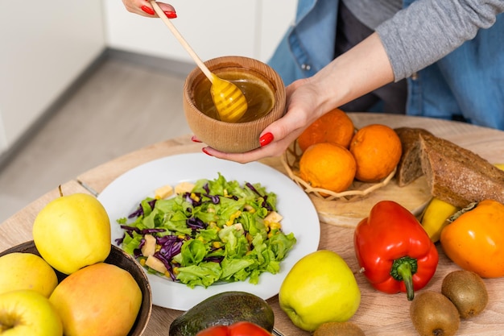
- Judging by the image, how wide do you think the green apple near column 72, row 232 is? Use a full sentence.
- The real width of the green apple near column 72, row 232 is roughly 7.3 cm.
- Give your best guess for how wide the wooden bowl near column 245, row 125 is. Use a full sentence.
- To grasp the wooden bowl near column 245, row 125, the gripper must open about 11.1 cm.
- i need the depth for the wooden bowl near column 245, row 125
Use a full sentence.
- The wooden bowl near column 245, row 125 is at a depth of 94.4 cm.
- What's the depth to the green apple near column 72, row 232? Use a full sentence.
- In this image, the depth of the green apple near column 72, row 232 is roughly 87.1 cm.
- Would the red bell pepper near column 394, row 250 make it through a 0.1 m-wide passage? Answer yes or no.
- yes
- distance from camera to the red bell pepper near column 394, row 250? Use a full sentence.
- The z-distance from the camera to the red bell pepper near column 394, row 250 is 96.1 cm.
